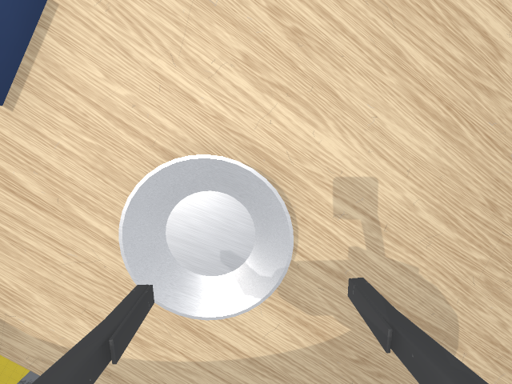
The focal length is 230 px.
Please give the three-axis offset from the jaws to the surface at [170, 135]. Approximately 7 cm to the left, 9 cm up and 10 cm forward.
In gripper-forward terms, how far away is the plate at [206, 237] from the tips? Something like 9 cm.
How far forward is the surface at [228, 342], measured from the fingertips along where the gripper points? About 10 cm, forward only.
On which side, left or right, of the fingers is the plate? For the plate, it's left.
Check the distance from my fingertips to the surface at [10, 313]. It measures 28 cm.
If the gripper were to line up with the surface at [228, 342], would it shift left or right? Confirmed: left.
